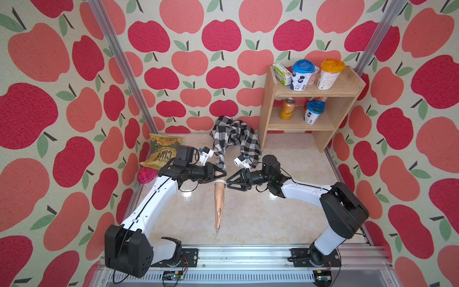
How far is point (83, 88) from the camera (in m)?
0.645
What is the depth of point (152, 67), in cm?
91.7
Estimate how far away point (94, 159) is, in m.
0.703
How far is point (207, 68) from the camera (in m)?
0.932
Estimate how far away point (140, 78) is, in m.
0.953
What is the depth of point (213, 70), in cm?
93.6
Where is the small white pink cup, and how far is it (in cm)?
(311, 80), 83.4 cm
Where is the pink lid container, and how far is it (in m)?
(145, 174), 0.907 m
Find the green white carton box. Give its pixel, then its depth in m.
(283, 74), 0.834 m
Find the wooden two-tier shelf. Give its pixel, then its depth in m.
(310, 109), 0.918 m
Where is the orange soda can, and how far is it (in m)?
(287, 109), 0.942 m
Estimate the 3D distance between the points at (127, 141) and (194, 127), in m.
0.445
